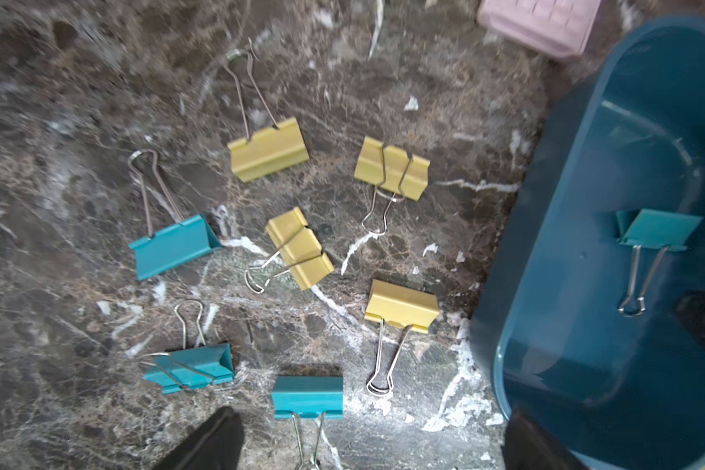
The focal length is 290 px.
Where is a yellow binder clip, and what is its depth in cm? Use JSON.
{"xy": [404, 308], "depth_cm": 21.2}
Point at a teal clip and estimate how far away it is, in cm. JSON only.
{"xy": [167, 248], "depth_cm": 19.4}
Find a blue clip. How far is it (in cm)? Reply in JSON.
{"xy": [196, 367], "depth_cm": 19.6}
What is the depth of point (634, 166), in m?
0.229
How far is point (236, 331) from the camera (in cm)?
21.7
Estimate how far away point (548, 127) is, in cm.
20.8
